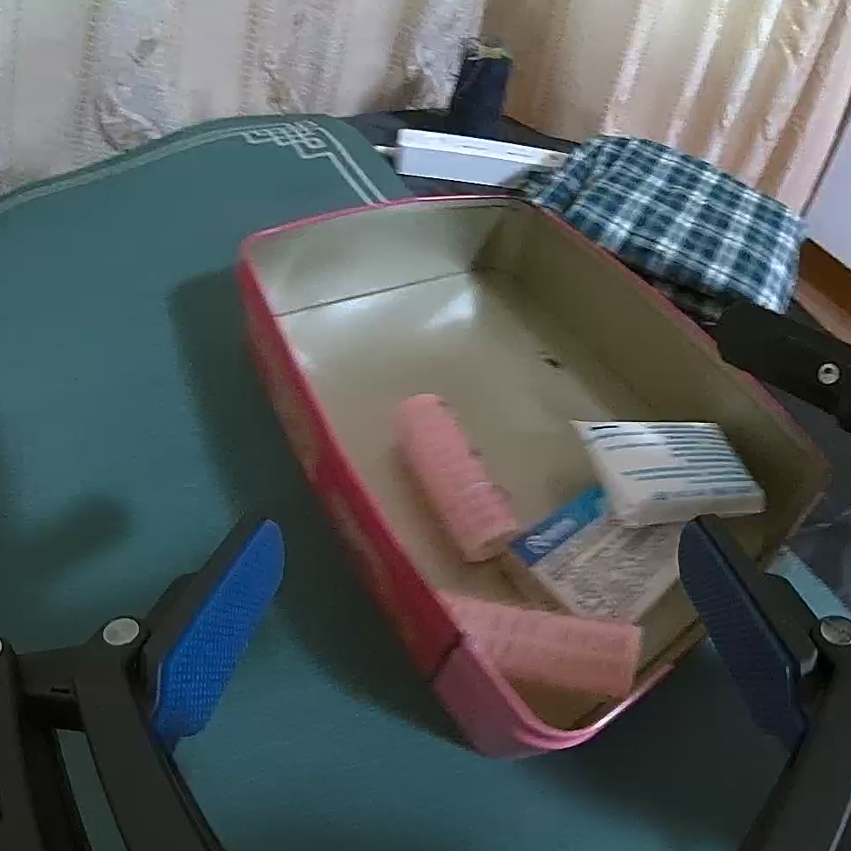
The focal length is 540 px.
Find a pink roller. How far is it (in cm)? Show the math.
Location: (473, 509)
Endpoints: (427, 492), (478, 459)
Span in the image = sqrt((478 - 427)^2 + (492 - 459)^2) = 61 px
Real span: about 2.3 cm
Distance from the camera = focal length * real span / span in the image = 540 * 2.3 / 61 = 20.4 cm
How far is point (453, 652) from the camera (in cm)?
13.0
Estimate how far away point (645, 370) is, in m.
0.281
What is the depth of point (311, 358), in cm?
26.6
